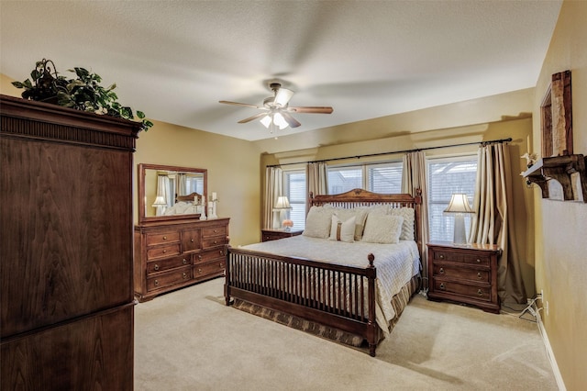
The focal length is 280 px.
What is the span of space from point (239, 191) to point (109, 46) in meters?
3.83

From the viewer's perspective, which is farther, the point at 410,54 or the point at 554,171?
the point at 410,54

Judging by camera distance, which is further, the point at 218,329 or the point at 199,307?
the point at 199,307

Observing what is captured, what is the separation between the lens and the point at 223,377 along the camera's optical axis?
2189mm

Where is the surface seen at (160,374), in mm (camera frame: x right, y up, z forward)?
(-1078, -1441, 2238)

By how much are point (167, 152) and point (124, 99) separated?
1220 millimetres

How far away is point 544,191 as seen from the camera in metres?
2.34

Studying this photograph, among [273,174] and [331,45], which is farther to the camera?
[273,174]

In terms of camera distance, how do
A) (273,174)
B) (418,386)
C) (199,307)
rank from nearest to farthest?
(418,386), (199,307), (273,174)

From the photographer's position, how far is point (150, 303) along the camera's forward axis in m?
3.77

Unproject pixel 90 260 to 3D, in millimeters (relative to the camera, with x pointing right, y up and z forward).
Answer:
(-734, -234, 1001)

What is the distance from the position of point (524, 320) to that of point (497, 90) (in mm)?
2679

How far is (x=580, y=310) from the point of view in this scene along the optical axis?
158cm

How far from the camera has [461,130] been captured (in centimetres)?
398

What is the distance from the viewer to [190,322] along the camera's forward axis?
3.15 metres

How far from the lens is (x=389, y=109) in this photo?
407 cm

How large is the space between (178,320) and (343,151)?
3748 mm

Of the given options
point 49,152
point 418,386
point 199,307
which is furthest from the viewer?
point 199,307

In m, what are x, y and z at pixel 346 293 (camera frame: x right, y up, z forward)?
(0.51, -0.94, 2.66)

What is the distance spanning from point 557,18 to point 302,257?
2.88 m

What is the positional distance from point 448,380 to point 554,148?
6.35 ft

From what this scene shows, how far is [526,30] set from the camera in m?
2.17

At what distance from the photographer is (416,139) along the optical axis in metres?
4.36
